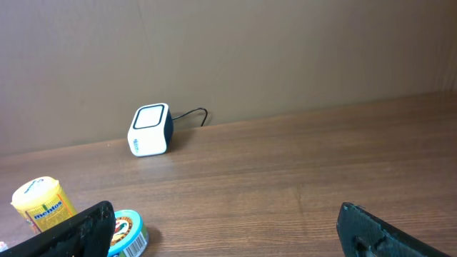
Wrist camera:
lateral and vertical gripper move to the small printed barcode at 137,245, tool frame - left 11 centimeters, down 19 centimeters
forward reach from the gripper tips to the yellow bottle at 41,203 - 17 centimeters
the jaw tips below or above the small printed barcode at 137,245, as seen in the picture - above
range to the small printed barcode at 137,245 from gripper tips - 26 centimeters
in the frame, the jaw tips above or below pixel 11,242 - above
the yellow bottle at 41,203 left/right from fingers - left 25 centimeters
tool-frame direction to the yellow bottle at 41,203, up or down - down
